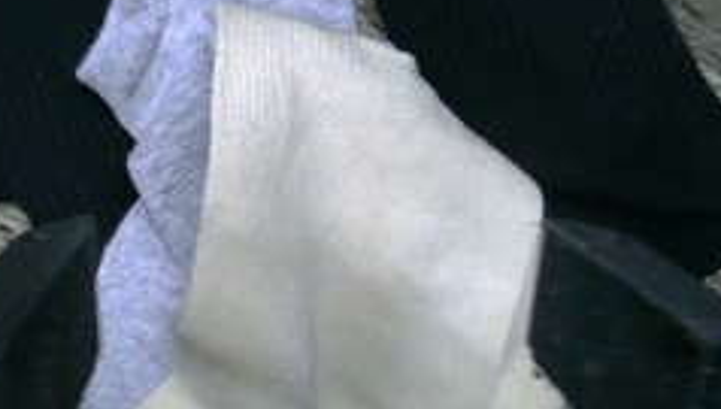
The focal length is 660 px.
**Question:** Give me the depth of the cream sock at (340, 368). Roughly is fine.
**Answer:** 6 inches.

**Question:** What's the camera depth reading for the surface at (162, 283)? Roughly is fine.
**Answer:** 6 inches or so.

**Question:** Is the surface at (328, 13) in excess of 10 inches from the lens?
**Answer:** No

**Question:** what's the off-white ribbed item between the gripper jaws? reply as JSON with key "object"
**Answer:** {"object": "sock"}

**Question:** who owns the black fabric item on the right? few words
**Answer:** Can't tell from the photo.

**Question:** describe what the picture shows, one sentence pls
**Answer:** A close-up of cream, light grey and black socks lying in a pile, with dark gripper jaws on either side.

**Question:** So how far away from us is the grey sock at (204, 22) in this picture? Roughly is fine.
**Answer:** The depth is 6 inches.

